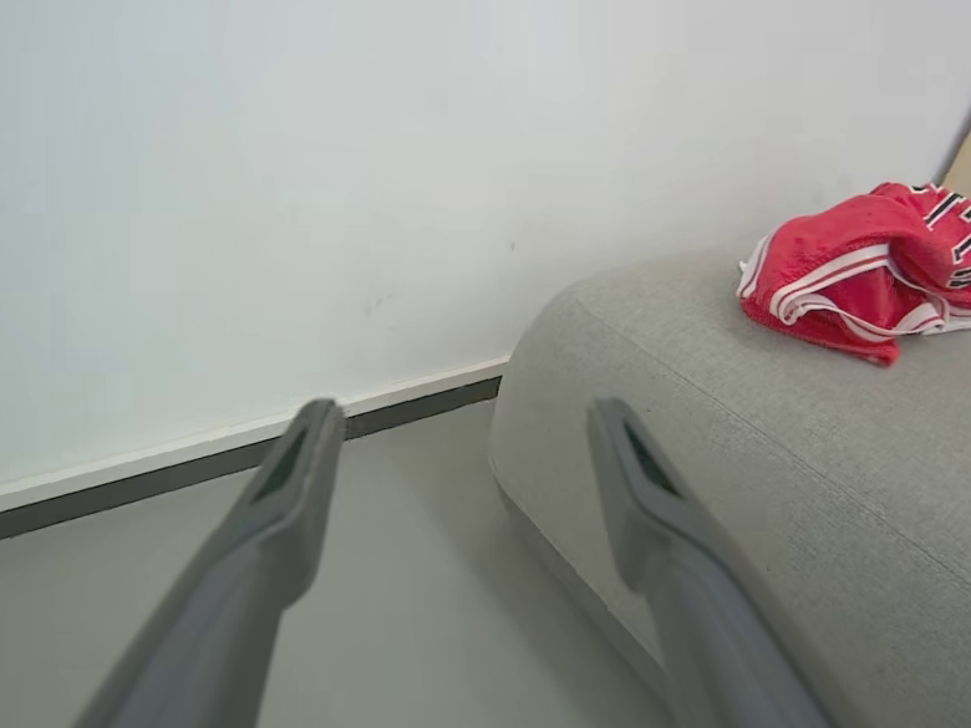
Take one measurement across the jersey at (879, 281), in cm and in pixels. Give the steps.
Actual size ~ 11.3 cm
Endpoints: (846, 201), (902, 335)
Size in the image = sqrt((902 - 846)**2 + (335 - 201)**2) = 145 px
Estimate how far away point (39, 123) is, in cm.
47.5
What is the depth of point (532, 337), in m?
0.589
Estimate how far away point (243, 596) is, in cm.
7.1
